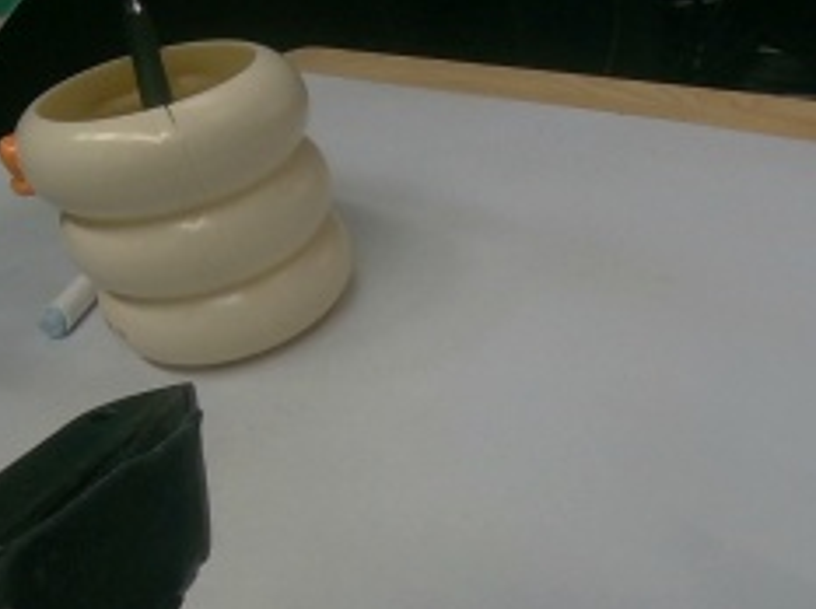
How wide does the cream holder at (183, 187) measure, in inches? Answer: roughly 3.7 inches
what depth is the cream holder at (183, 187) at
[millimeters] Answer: roughly 248 millimeters
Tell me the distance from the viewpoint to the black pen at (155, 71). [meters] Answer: roughly 0.286 meters
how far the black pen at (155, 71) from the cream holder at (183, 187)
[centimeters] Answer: roughly 7.1 centimeters
